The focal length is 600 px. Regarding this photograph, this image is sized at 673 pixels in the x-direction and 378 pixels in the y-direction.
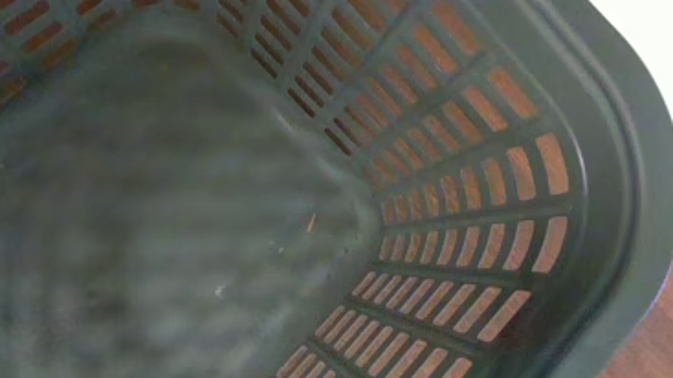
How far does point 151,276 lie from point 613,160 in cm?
30.9

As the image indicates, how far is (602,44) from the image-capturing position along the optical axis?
203 millimetres

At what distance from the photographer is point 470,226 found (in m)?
0.313

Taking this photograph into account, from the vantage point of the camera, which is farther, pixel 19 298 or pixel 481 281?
pixel 19 298

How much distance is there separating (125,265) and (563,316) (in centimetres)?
30.0

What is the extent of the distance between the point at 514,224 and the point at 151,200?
251 mm

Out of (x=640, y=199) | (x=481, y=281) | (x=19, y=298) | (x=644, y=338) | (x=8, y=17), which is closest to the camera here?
(x=640, y=199)

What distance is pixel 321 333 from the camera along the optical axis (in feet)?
1.322

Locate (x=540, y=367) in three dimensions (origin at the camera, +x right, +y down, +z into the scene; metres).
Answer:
(0.068, 0.060, 0.189)

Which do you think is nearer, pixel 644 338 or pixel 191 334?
pixel 191 334

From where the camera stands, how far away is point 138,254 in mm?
412

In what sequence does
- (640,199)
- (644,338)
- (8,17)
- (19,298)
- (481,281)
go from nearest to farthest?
(640,199), (481,281), (8,17), (19,298), (644,338)

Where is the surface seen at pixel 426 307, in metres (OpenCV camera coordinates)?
(0.047, 0.061, 0.303)

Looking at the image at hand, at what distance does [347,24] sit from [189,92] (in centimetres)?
16.4

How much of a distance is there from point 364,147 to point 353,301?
104mm

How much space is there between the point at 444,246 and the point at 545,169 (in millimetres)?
103

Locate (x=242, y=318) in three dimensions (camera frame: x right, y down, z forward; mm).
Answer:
(-62, 89, 418)

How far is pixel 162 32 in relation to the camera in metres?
0.428

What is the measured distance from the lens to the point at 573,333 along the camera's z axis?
19.2 cm

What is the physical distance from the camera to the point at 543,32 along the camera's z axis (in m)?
0.205

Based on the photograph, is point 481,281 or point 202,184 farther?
point 202,184

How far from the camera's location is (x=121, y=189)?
415mm

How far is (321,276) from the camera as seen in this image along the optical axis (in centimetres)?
43.0
